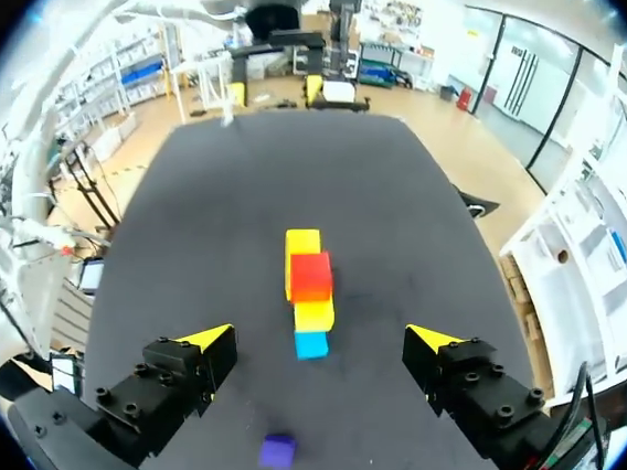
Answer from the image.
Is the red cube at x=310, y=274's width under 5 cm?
Yes.
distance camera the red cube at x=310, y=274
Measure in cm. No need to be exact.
16 cm.
